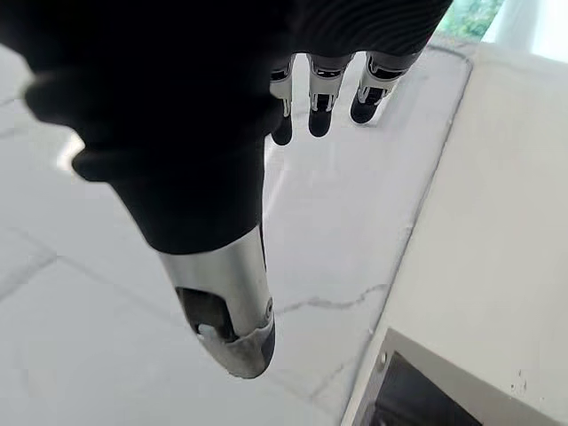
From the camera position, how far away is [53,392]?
0.455m

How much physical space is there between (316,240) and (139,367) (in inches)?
15.83

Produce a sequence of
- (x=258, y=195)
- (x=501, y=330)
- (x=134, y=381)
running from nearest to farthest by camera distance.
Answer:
(x=258, y=195) < (x=501, y=330) < (x=134, y=381)

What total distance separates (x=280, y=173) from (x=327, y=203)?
5.20 inches

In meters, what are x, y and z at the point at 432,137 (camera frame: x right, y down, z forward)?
(0.354, -0.198, 0.616)

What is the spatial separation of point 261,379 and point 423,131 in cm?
63.1

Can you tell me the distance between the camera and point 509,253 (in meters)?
0.355

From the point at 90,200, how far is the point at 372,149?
25.31 inches

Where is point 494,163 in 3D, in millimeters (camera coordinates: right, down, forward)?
(359, -99, 445)

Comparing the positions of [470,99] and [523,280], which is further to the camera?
[470,99]

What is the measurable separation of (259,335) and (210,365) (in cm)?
47.8

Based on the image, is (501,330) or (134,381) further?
(134,381)

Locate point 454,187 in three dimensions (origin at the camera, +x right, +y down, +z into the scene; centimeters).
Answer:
(32.9, -6.7, 50.1)

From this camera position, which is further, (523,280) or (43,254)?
(43,254)

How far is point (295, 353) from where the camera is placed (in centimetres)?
50.4

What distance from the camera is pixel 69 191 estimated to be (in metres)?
0.603

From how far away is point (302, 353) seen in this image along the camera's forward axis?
1.649 ft

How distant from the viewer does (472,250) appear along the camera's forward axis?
40.6 centimetres

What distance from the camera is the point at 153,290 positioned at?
20.42 inches

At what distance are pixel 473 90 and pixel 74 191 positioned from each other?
887mm

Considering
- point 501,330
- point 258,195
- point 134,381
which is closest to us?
point 258,195

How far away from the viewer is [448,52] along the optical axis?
26.55 inches

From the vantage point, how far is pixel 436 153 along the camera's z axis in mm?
600
